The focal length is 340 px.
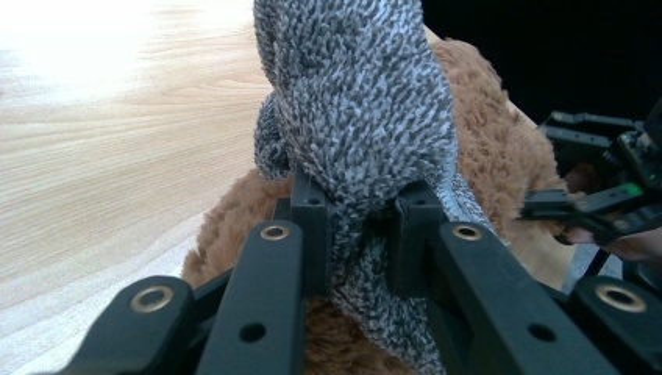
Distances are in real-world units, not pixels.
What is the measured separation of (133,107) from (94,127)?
31 mm

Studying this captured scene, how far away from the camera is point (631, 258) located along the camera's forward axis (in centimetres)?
28.0

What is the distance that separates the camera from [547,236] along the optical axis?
34.8cm

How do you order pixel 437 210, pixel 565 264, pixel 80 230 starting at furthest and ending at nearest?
1. pixel 565 264
2. pixel 80 230
3. pixel 437 210

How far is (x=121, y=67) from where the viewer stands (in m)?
0.259

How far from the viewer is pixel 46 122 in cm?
21.1

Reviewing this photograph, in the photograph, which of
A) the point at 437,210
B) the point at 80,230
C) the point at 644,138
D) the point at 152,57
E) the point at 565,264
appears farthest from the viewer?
the point at 565,264

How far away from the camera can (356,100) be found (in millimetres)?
90

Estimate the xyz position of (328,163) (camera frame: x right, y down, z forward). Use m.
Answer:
(0.000, -0.006, 0.090)

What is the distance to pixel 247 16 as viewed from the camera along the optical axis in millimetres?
370

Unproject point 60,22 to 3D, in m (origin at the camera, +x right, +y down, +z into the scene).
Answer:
(-0.210, -0.128, 0.262)

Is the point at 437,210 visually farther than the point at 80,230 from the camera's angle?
No

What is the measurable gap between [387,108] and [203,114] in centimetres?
21.2

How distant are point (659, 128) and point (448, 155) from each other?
0.693 ft

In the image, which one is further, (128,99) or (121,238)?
(128,99)

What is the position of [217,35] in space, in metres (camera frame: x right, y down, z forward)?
(-0.109, -0.149, 0.330)

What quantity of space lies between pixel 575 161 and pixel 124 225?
12.21 inches

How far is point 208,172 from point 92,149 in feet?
0.232

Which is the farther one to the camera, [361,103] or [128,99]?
[128,99]

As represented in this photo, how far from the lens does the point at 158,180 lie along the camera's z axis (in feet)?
0.715

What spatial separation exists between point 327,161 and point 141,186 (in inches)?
6.63

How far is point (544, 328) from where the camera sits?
0.051 m

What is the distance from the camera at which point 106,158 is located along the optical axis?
21.3 centimetres
